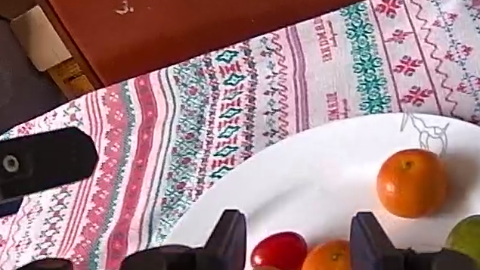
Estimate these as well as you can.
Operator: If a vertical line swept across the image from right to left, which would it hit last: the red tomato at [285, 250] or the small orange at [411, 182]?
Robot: the red tomato
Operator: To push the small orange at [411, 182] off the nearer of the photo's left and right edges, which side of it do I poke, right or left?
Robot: left
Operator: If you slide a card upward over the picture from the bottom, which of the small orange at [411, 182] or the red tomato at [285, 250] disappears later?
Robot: the small orange
